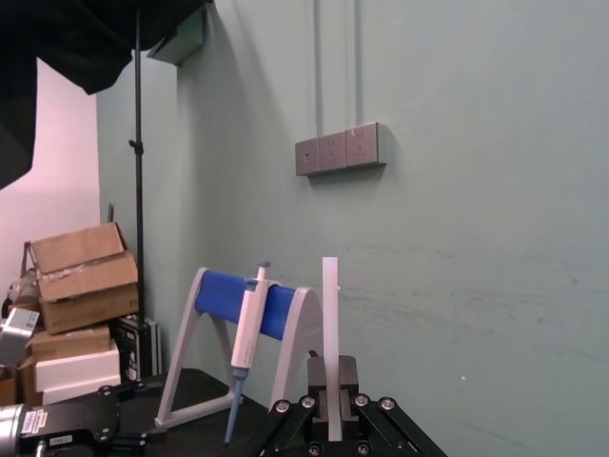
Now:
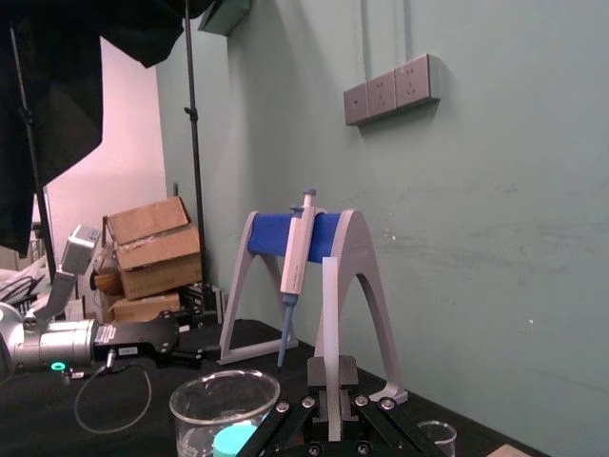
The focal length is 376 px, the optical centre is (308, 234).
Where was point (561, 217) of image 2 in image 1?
[490, 286]
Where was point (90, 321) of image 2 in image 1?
[18, 404]
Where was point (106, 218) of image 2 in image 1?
[28, 244]
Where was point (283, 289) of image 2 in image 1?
[234, 363]
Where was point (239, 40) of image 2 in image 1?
[190, 72]
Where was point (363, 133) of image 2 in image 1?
[313, 184]
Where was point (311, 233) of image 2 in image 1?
[264, 306]
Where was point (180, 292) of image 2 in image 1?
[110, 325]
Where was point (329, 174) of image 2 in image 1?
[277, 219]
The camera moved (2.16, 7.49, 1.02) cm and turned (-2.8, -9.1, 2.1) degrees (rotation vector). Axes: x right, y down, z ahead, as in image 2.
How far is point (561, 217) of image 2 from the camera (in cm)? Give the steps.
In image 1: (490, 286)
Lens distortion: small
Without the rotation = (490, 286) rotated by (2.8, 9.1, -2.1) degrees = (571, 263)
Parallax in y = 263 − 217 = 46 px
Pixels from centre = 263 − 234 = 29 px
Depth = (focal length × move down − pixels from centre × move ahead) / parallax = (376 × 7.49 − 29 × 1.02) / 46 = (2816.24 − 29.58) / 46 = 2786.66 / 46 = 60.6 cm
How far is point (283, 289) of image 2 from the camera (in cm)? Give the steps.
In image 1: (234, 363)
Lens distortion: small
Without the rotation = (234, 363) rotated by (2.8, 9.1, -2.1) degrees = (300, 342)
Parallax in y = 342 − 289 = 53 px
Pixels from centre = 342 − 234 = 108 px
Depth = (focal length × move down − pixels from centre × move ahead) / parallax = (376 × 7.49 − 108 × 1.02) / 53 = (2816.24 − 110.16) / 53 = 2706.08 / 53 = 51.1 cm
